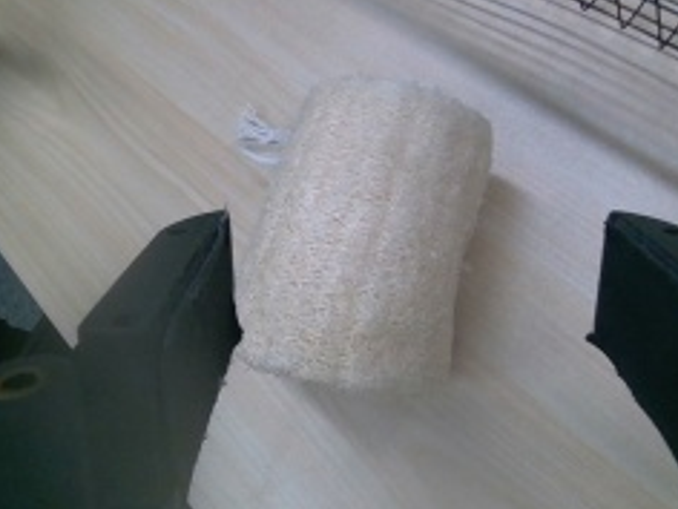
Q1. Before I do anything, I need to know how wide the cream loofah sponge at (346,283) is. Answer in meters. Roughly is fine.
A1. 0.05

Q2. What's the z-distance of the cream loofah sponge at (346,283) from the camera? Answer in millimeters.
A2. 149

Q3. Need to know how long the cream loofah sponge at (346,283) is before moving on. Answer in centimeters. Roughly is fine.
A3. 8

